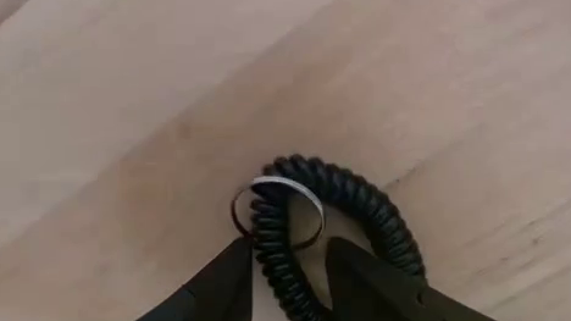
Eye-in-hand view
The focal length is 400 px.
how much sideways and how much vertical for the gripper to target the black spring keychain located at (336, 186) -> 0.009 metres right, 0.023 metres up
